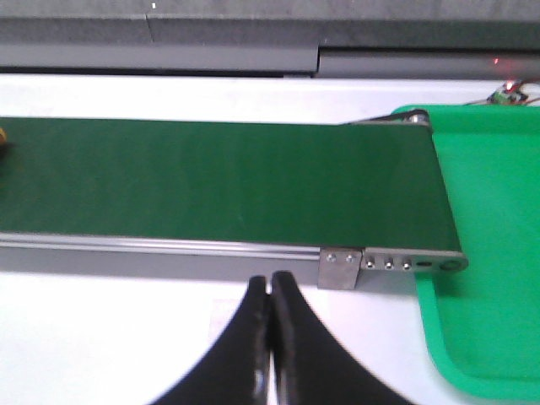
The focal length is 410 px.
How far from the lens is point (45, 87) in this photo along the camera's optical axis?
573 millimetres

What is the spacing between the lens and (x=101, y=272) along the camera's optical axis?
39.4 centimetres

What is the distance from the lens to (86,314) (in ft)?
1.21

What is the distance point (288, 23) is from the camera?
1.663 feet

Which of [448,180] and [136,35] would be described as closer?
[448,180]

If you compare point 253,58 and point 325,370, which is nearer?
point 325,370

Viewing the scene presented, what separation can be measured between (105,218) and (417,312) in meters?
0.28

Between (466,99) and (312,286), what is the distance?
0.33 metres

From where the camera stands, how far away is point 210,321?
362 millimetres

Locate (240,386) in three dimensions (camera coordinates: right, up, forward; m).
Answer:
(-0.005, -0.030, 0.066)

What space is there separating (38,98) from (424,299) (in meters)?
0.53

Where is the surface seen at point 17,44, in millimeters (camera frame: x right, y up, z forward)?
(-347, 203, 565)

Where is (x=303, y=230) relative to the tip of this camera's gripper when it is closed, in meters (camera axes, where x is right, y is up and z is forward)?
(0.024, 0.002, 0.217)

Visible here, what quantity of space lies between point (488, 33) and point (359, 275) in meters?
0.34

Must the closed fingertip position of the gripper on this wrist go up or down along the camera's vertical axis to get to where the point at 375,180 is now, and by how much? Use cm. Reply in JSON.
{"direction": "up", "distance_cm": 4.4}

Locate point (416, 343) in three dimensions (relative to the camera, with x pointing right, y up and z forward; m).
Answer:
(0.118, -0.124, 0.343)

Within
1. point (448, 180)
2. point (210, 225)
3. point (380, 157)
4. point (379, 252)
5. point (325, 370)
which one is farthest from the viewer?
point (448, 180)

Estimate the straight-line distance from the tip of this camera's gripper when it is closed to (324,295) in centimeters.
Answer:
26.6

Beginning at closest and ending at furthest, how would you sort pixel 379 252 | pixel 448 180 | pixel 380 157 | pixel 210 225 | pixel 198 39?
pixel 379 252 → pixel 210 225 → pixel 380 157 → pixel 448 180 → pixel 198 39

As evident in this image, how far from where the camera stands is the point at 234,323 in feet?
0.28

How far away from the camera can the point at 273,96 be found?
21.62 inches

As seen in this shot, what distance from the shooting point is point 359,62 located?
555 mm

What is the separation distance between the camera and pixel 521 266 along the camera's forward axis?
1.244 feet

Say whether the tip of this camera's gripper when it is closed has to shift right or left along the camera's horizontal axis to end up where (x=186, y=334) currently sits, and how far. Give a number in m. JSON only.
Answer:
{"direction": "left", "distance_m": 0.075}

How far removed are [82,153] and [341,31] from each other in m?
0.33

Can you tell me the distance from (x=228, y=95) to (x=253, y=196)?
0.24m
